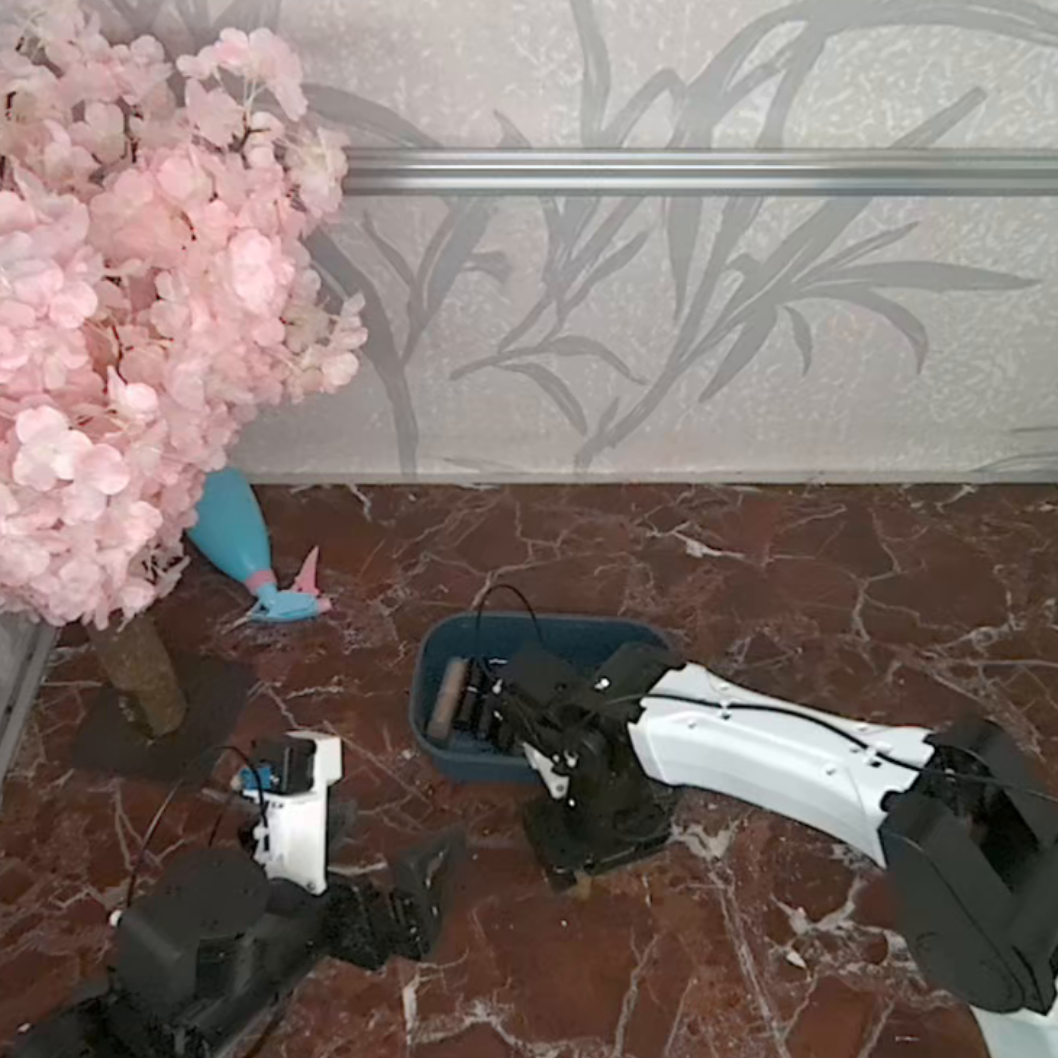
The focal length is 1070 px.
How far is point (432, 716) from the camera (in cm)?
101.2
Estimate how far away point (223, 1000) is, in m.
0.553
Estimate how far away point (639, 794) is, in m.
0.763
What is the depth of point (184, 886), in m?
0.539
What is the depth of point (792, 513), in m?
1.211
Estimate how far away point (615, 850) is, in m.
0.807
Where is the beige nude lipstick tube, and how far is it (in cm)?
(442, 726), 101.0 cm
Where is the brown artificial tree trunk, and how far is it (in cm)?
(134, 660), 92.1 cm
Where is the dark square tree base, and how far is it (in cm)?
(109, 738), 100.8 cm
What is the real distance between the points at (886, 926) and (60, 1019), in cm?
65.0
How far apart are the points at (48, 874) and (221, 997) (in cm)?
47.1
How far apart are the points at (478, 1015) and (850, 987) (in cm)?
30.2
